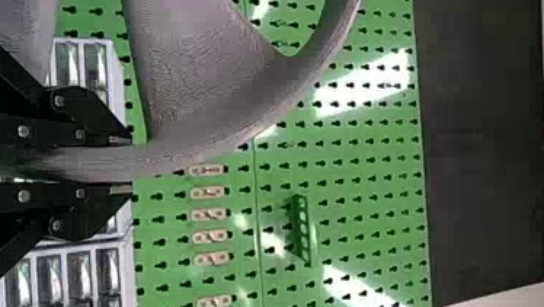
Does the surface at (138,213) lie beyond 10 in of the camera? Answer: Yes
Relative to the camera, is the surface at (191,211) nearer than the surface at (448,214)? Answer: Yes
Compute the norm of the vector from the surface at (191,211) to the surface at (121,45). Answer: 15.0 in
Report the depth value at the surface at (210,293). Answer: 26.7 in
Say the depth of the surface at (121,45). Answer: 25.7 in
